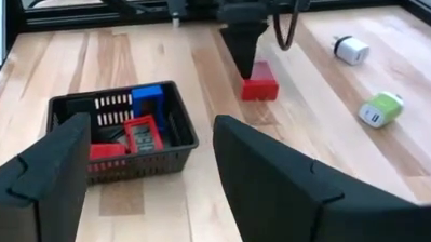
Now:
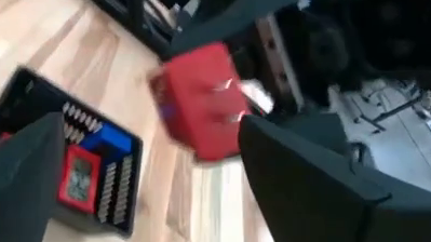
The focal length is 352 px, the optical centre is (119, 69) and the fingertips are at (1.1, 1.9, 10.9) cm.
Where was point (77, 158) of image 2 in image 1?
[133, 126]
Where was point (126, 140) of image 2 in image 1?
[155, 88]
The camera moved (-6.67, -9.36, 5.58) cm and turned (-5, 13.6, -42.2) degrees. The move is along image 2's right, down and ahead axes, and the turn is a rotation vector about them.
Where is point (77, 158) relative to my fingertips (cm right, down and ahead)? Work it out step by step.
In image 1: (133, 126)
Lens distortion: small
Without the rotation = (133, 126) rotated by (5, -13.6, 42.2) degrees = (24, 63)
Parallax in y = 63 − 158 = -95 px
Pixels from centre = 63 − 69 = -6 px
Depth = (focal length × move down − pixels from centre × move ahead) / parallax = (352 × (-9.36) − (-6) × 5.58) / (-95) = (-3294.72 − (-33.48)) / (-95) = -3261.24 / (-95) = 34.3 cm
Right of the camera = (x − centre x) × depth / focal length = (77 − 119) × 34.3 / 352 = -4.1 cm
Down from the camera = (y − centre y) × depth / focal length = (158 − 69) × 34.3 / 352 = 8.7 cm
From the fingertips = (right, down, depth) − fingertips = (-4.1, 8.7, 34.3) − (1.1, 1.9, 10.9) = (-5.2, 6.8, 23.4) cm
If I closed now, would that point be between the fingertips? no
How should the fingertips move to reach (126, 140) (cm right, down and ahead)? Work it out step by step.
In image 1: (155, 88)
Lens distortion: small
Without the rotation = (155, 88) rotated by (5, -13.6, 42.2) degrees = (67, 50)
Parallax in y = 50 − 140 = -90 px
Pixels from centre = 50 − 69 = -19 px
Depth = (focal length × move down − pixels from centre × move ahead) / parallax = (352 × (-9.36) − (-19) × 5.58) / (-90) = (-3294.72 − (-106.02)) / (-90) = -3188.7 / (-90) = 35.4 cm
Right of the camera = (x − centre x) × depth / focal length = (126 − 119) × 35.4 / 352 = 0.7 cm
Down from the camera = (y − centre y) × depth / focal length = (140 − 69) × 35.4 / 352 = 7.1 cm
From the fingertips = (right, down, depth) − fingertips = (0.7, 7.1, 35.4) − (1.1, 1.9, 10.9) = (-0.4, 5.2, 24.5) cm
If I closed now, would that point be between the fingertips? no
